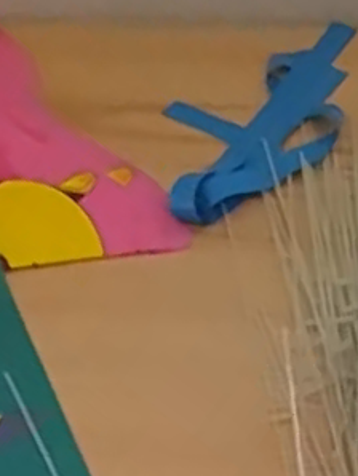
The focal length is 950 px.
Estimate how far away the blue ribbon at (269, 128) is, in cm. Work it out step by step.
Endpoints: (352, 28), (177, 218)
True size ≈ 22.7 cm
Size in the image = √((352 - 177)² + (218 - 28)²) = 258 px
Depth = focal length · true size / size in the image = 950 · 22.7 / 258 = 83.6 cm
